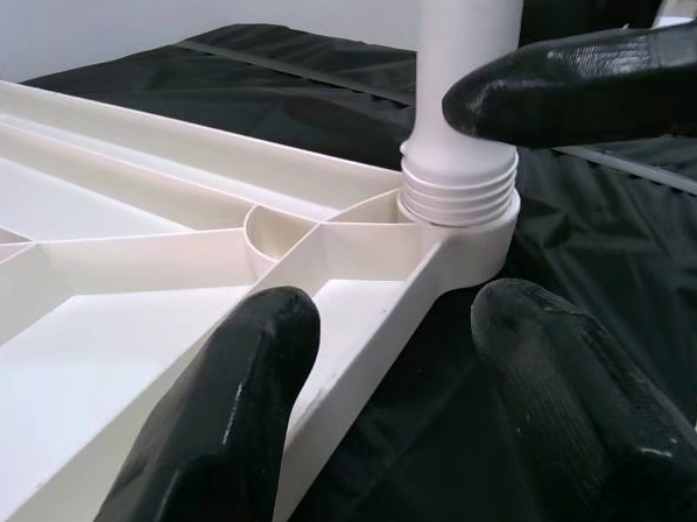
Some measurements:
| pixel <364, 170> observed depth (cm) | 21.1 |
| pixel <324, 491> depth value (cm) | 14.8 |
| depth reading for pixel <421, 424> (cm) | 16.3 |
